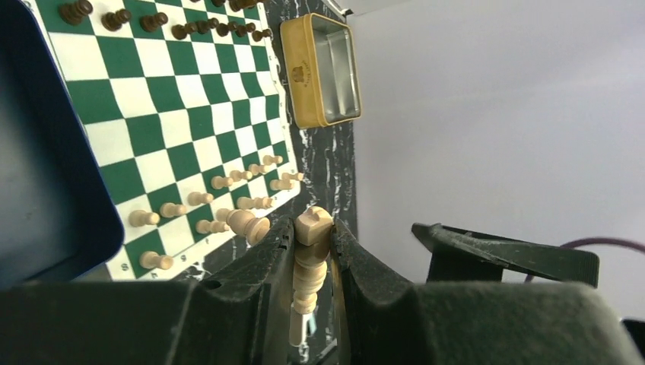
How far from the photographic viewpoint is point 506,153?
682 millimetres

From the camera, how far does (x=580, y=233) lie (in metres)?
0.626

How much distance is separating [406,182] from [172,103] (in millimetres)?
574

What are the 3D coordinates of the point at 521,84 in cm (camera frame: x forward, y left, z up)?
(66.2, -41.7, 20.5)

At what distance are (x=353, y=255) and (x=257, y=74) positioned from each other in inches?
17.31

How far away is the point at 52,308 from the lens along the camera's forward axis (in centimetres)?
3.2

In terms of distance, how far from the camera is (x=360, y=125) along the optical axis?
2.723 feet

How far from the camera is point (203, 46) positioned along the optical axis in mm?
394

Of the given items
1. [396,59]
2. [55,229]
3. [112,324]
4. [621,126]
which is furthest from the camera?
[396,59]

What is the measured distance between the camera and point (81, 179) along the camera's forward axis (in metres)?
0.247

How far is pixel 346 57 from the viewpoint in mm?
684

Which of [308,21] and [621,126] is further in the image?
[621,126]

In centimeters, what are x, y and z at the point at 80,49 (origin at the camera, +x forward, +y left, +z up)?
(27.4, 20.0, 11.5)

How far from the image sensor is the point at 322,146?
66.1cm

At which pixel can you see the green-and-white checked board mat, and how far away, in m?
[175,114], 0.353 m

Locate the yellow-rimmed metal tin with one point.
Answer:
(323, 72)

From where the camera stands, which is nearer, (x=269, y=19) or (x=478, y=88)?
(x=269, y=19)

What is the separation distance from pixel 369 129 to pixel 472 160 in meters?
0.249

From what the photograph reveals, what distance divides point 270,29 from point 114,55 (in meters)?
0.277
